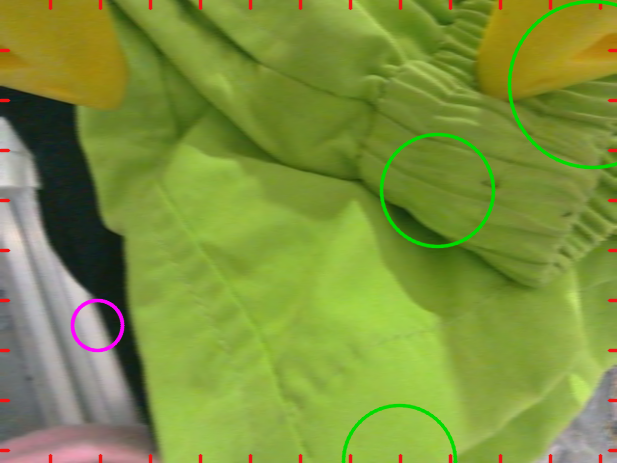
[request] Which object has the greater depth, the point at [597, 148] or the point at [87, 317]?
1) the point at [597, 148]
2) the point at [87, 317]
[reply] 2) the point at [87, 317]
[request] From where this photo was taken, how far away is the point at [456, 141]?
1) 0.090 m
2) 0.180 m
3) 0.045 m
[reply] 1) 0.090 m
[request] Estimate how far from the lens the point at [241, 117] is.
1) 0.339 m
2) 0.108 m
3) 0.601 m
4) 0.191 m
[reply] 2) 0.108 m
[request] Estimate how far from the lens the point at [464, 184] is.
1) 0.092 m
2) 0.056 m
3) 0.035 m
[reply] 1) 0.092 m
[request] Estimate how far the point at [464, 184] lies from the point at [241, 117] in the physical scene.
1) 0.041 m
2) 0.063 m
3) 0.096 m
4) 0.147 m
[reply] 2) 0.063 m
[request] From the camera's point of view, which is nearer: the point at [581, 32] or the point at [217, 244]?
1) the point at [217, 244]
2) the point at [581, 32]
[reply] 2) the point at [581, 32]
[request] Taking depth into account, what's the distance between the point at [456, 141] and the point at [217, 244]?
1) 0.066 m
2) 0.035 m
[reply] 1) 0.066 m
